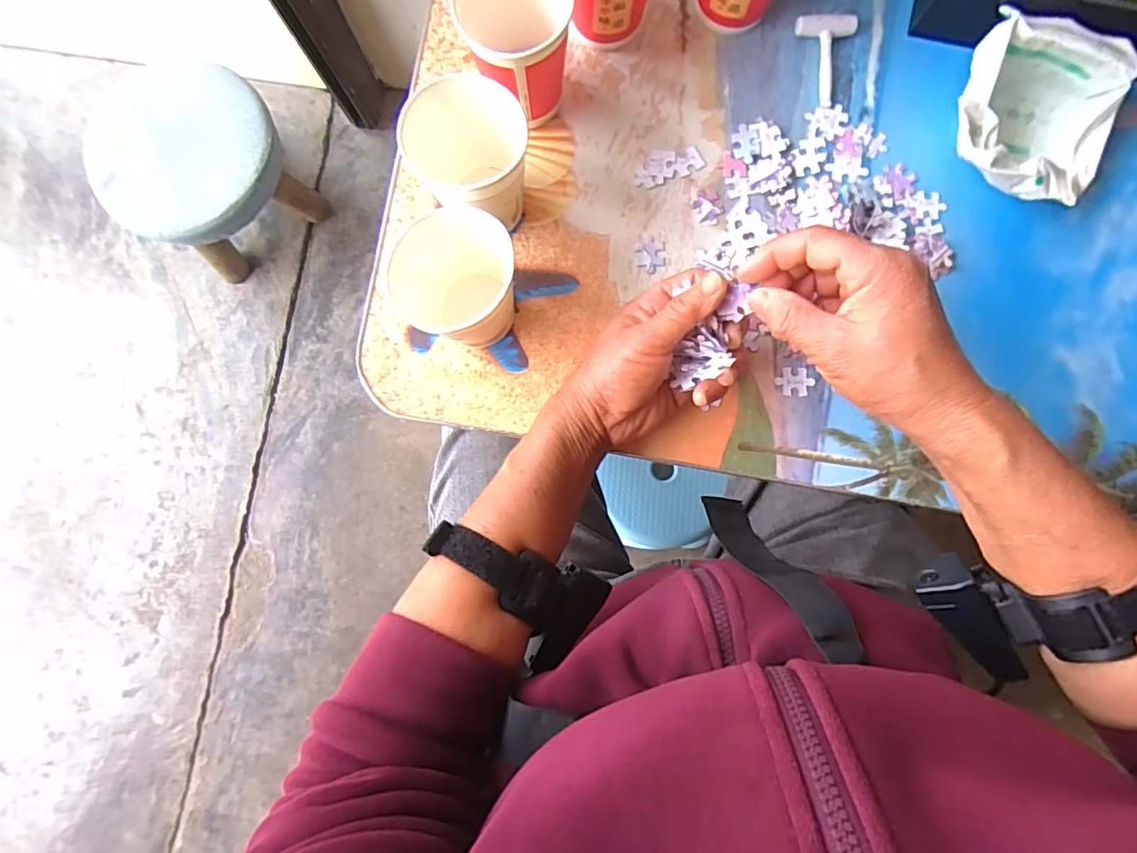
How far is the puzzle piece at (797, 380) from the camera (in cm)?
39.4
